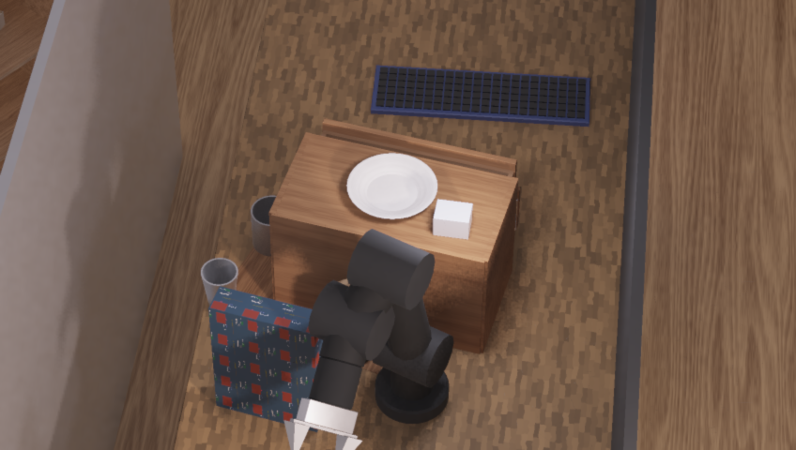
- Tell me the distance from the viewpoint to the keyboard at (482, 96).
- 4.6 m
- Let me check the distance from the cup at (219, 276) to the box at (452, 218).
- 0.5 m
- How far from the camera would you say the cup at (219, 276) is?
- 4.3 m
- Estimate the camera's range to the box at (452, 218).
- 4.0 m
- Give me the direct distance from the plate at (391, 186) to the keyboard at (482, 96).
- 0.6 m
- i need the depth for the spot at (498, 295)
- 4.2 m
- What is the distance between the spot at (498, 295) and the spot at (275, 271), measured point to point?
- 0.4 m
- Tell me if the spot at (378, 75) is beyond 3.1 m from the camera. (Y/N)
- Y
